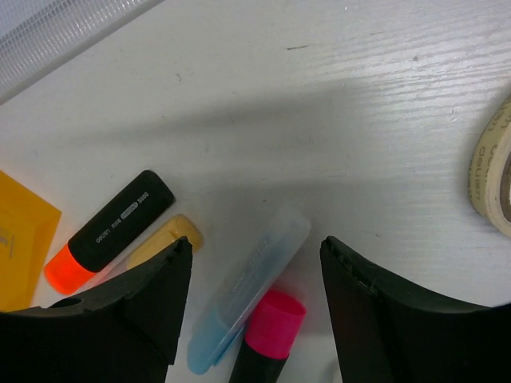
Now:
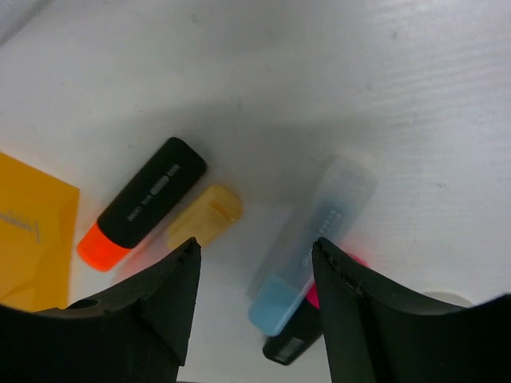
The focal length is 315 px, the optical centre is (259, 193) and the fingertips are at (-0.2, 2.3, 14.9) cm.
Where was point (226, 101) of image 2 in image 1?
[195, 144]
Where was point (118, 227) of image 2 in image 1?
[86, 249]
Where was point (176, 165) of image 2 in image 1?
[145, 193]
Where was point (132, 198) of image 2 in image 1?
[103, 221]
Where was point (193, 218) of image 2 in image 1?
[155, 244]
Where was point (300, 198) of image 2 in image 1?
[248, 237]
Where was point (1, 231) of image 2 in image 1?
out of view
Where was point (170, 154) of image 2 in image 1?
[142, 183]
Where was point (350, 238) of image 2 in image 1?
[290, 281]
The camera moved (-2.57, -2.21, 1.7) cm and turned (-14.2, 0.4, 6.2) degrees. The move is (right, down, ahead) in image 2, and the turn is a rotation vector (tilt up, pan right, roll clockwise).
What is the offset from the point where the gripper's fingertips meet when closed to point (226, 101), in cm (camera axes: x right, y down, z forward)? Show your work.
In image 1: (195, 144)
Lens distortion: small
Corrected for the turn = (195, 144) rotated by (14.2, -0.4, -6.2) degrees = (178, 67)
Parallax in x = 178 - 226 = -48 px
Pixels from centre = 178 - 259 = -81 px
Depth = (focal length * move right - pixels from centre * move ahead) / parallax = (315 * (-2.57) - (-81) * 1.7) / (-48) = (-809.55 - (-137.7)) / (-48) = -671.85 / (-48) = 14.0 cm
Right of the camera = (x - centre x) * depth / focal length = (226 - 259) * 14.0 / 315 = -1.5 cm
Down from the camera = (y - centre y) * depth / focal length = (101 - 193) * 14.0 / 315 = -4.1 cm
From the fingertips = (right, down, depth) - fingertips = (-1.5, -4.1, 14.0) - (-0.2, 2.3, 14.9) = (-1.3, -6.4, -0.9) cm
If I closed now, would that point be between the fingertips? no
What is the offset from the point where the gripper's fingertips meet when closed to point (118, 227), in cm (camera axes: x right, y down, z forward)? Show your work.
In image 1: (86, 249)
Lens distortion: small
Corrected for the turn = (86, 249) rotated by (14.2, -0.4, -6.2) degrees = (89, 189)
Parallax in y = 189 - 227 = -38 px
Pixels from centre = 189 - 193 = -4 px
Depth = (focal length * move down - pixels from centre * move ahead) / parallax = (315 * (-2.21) - (-4) * 1.7) / (-38) = (-696.15 - (-6.8)) / (-38) = -689.35 / (-38) = 18.1 cm
Right of the camera = (x - centre x) * depth / focal length = (118 - 259) * 18.1 / 315 = -8.1 cm
Down from the camera = (y - centre y) * depth / focal length = (227 - 193) * 18.1 / 315 = 2.0 cm
From the fingertips = (right, down, depth) - fingertips = (-8.1, 2.0, 18.1) - (-0.2, 2.3, 14.9) = (-7.9, -0.3, 3.2) cm
If I closed now, would that point be between the fingertips? no
